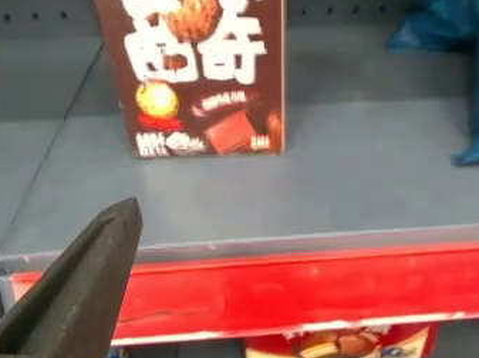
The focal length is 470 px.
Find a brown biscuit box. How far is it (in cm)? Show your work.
Location: (192, 24)
Edge pixels: (114, 66), (283, 66)
Size in pixels = 283 - 114 = 169 px
Physical size ≈ 8.7 cm
Distance from the camera = focal length · physical size / size in pixels = 470 · 8.7 / 169 = 24.2 cm
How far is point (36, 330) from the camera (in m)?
0.082
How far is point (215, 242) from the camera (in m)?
0.222
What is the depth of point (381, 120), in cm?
31.3
